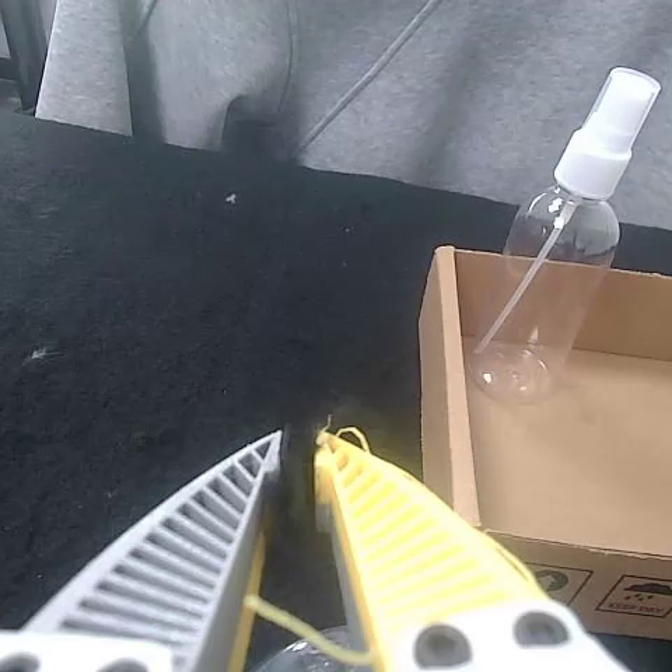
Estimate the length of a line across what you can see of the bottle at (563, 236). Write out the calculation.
True size ≈ 14.9 cm
Endpoints: (505, 399), (625, 68)
Size in the image = √((625 - 505)² + (399 - 68)²) = 352 px
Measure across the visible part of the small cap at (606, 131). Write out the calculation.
True size ≈ 1.9 cm
Endpoints: (585, 121), (631, 144)
Size in the image = √((631 - 585)² + (144 - 121)²) = 51 px
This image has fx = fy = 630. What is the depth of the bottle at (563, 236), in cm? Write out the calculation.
Distance = focal length · true size / size in the image = 630 · 14.9 / 352 = 26.7 cm
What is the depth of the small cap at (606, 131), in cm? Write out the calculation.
Distance = focal length · true size / size in the image = 630 · 1.9 / 51 = 23.5 cm
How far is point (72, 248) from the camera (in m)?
0.365
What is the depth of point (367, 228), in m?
0.424
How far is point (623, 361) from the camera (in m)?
0.332
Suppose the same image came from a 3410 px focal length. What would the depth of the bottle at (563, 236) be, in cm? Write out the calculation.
Distance = focal length · true size / size in the image = 3410 · 14.9 / 352 = 144.3 cm
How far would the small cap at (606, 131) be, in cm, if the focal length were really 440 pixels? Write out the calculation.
Distance = focal length · true size / size in the image = 440 · 1.9 / 51 = 16.4 cm
